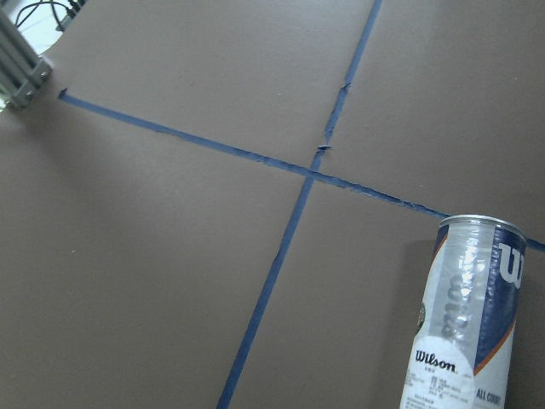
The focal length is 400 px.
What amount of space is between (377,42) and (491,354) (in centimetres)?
39.4

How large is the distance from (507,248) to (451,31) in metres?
0.327

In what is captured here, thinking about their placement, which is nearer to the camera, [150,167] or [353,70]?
[150,167]

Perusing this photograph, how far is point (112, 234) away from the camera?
433 millimetres

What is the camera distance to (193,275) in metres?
0.411

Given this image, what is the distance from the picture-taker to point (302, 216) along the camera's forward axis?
0.429 metres

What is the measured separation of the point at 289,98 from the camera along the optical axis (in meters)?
0.490

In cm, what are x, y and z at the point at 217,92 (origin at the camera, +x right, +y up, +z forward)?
(-7.0, 14.4, 49.9)

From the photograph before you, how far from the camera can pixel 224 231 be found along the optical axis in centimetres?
42.8

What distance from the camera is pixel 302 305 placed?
1.289 ft

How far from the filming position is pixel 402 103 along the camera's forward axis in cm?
47.9

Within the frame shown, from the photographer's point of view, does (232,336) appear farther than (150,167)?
No

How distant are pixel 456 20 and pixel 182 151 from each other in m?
0.398

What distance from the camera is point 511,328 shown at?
12.43 inches

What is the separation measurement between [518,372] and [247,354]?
24.9 centimetres

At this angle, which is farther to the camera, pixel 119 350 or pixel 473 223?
pixel 119 350

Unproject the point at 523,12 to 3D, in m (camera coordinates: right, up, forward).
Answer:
(0.334, 0.259, 0.524)

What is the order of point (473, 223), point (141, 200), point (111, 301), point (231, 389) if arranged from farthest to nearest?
point (141, 200) > point (111, 301) > point (231, 389) > point (473, 223)

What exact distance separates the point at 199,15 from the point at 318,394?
1.636 feet

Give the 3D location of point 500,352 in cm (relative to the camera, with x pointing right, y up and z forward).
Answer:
(17.6, -11.3, 30.5)

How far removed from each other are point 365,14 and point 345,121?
17.5cm

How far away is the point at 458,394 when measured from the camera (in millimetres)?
294

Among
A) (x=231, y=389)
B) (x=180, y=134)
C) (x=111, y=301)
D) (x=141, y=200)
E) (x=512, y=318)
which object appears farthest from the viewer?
(x=180, y=134)
